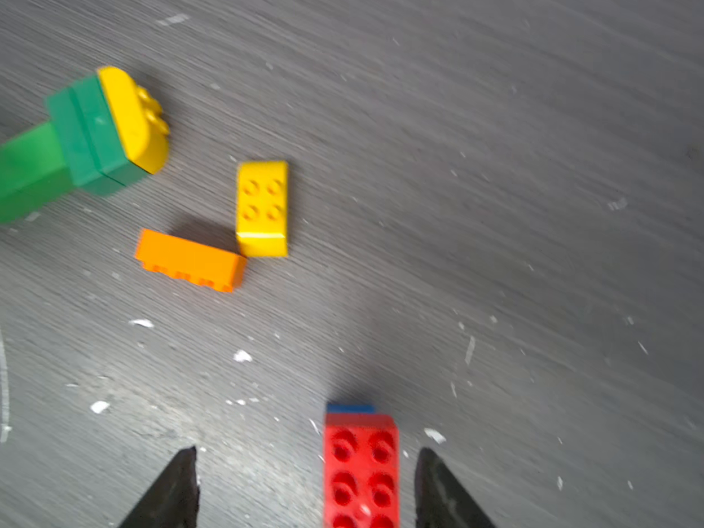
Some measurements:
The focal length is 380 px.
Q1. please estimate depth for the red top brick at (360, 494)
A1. 6.4 inches

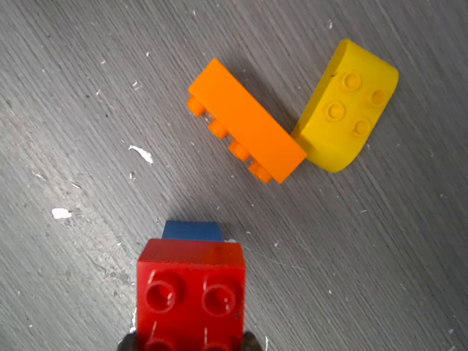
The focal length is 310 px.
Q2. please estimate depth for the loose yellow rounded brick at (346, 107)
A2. 6.1 inches

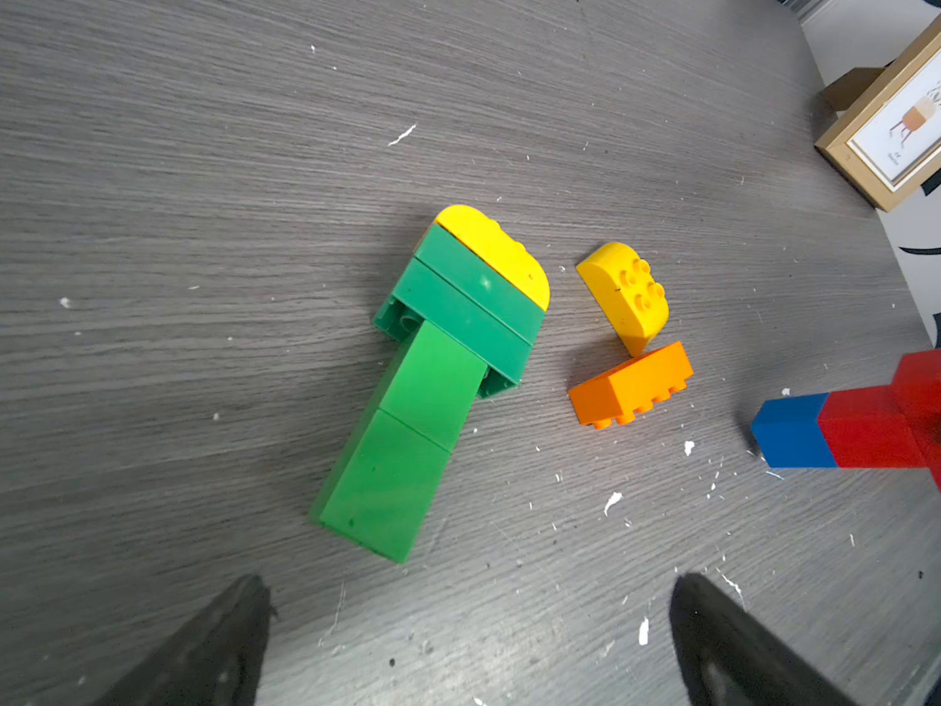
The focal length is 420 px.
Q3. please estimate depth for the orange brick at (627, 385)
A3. 8.0 inches

